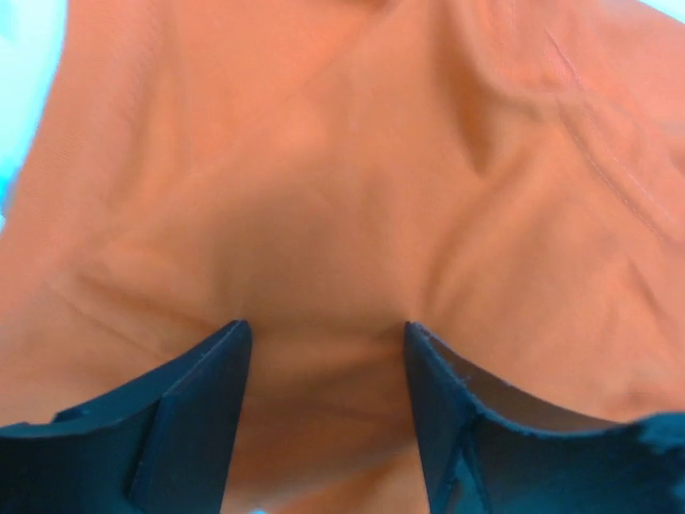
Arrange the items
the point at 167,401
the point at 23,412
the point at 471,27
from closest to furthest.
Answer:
the point at 167,401 < the point at 23,412 < the point at 471,27

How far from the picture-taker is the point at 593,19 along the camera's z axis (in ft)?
0.500

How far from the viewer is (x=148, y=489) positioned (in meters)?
0.070

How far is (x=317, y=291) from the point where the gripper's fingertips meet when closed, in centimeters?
1.4

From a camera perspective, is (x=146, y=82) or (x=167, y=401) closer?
(x=167, y=401)

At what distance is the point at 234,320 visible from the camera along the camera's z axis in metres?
0.139

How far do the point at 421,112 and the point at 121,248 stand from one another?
0.390ft

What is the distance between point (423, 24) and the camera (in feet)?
0.501

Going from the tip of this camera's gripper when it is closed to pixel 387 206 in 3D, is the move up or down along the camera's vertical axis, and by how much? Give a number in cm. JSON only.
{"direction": "up", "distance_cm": 4.5}

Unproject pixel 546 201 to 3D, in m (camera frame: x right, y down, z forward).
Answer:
(0.078, -0.023, 0.165)

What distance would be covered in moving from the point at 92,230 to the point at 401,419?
12.9 cm

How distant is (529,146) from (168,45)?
13.7cm

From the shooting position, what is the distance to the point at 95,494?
0.188 feet

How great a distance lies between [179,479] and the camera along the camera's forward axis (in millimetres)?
83

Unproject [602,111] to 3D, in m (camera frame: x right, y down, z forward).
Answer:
(0.098, -0.058, 0.161)

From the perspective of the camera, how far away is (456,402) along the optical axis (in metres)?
0.081

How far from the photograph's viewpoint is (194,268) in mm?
142

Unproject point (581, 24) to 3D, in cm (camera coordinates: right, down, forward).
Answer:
(8.6, -8.7, 15.3)

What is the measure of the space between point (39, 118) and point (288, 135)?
3.17 inches

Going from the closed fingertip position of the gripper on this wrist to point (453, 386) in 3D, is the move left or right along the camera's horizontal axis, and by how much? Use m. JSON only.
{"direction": "right", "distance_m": 0.030}

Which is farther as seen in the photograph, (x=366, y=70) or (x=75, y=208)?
(x=366, y=70)

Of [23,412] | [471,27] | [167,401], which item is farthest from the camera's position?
[471,27]

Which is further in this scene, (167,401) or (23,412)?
(23,412)

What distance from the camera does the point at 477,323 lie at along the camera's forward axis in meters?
0.161

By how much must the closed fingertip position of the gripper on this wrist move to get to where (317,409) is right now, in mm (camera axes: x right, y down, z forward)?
(-4, 32, 9)

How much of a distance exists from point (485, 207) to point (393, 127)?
0.047m

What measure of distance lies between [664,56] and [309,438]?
197 millimetres
